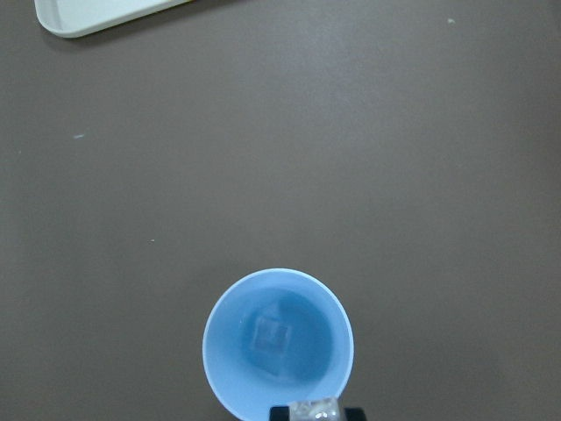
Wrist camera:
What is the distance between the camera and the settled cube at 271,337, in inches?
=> 10.7 in, roughly.
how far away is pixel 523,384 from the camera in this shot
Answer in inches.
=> Close to 10.4 in.
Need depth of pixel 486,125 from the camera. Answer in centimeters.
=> Approximately 32.0 cm.
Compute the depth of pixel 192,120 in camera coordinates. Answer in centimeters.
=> About 33.9 cm from the camera.
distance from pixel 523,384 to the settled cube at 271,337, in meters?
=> 0.169 m
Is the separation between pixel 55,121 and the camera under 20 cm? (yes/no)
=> No.
